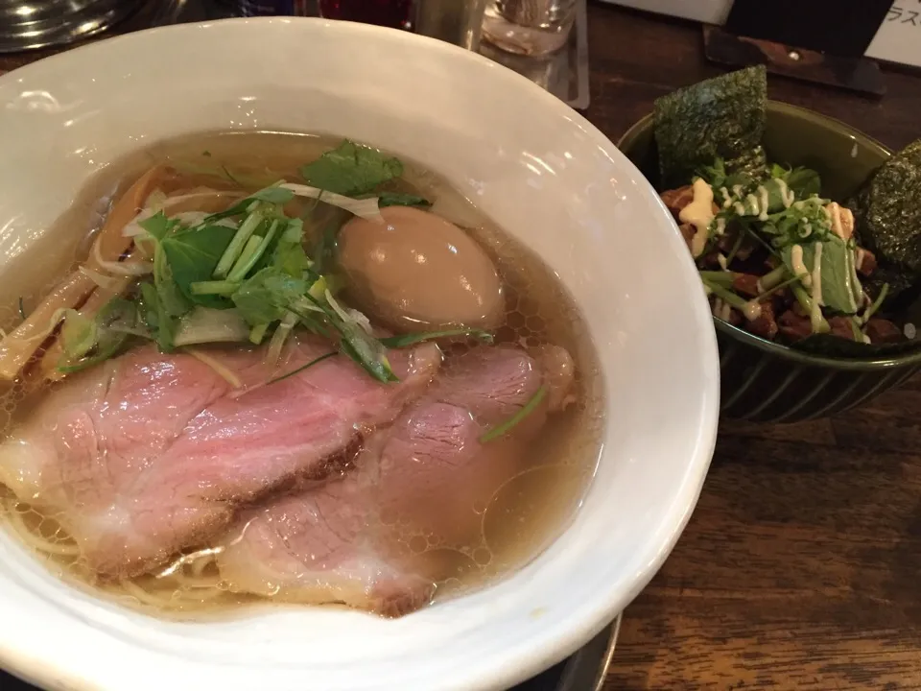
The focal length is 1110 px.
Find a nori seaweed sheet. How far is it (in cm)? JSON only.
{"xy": [711, 124], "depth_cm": 40.6}
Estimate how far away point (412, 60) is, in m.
0.39
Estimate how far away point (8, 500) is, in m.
0.33
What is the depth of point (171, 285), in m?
0.35
